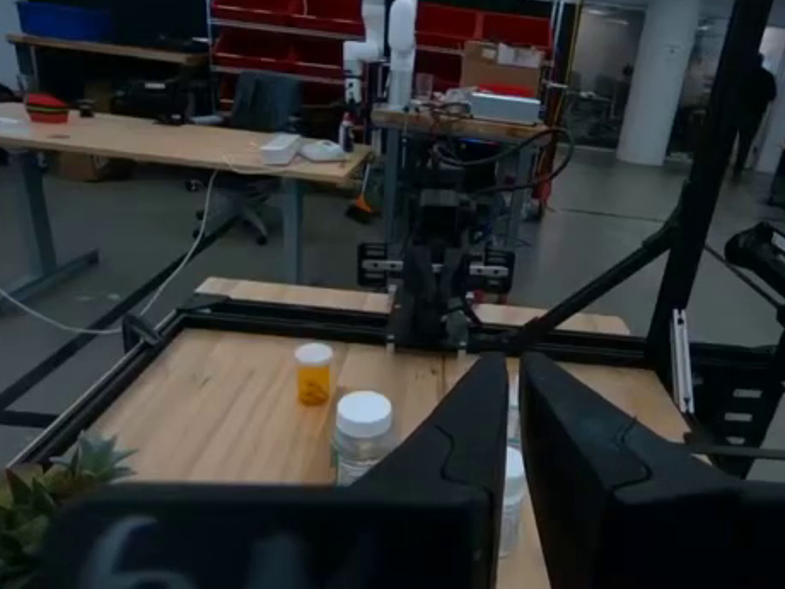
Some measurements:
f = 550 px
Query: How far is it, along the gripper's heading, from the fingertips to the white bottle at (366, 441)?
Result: about 31.8 centimeters
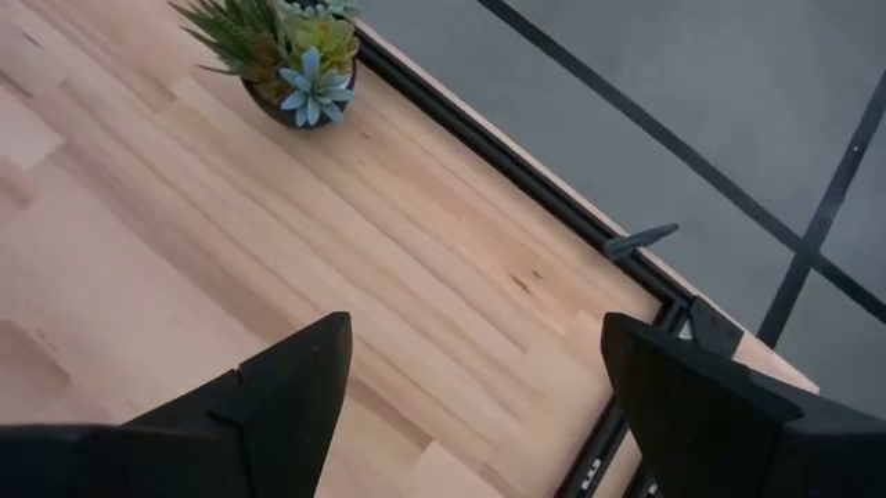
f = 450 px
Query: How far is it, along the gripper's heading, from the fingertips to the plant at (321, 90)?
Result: about 29.9 centimeters
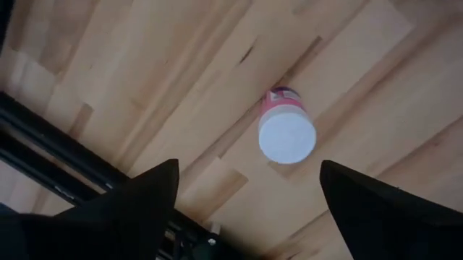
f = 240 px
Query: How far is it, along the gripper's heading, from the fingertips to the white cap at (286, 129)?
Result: about 4.7 centimeters
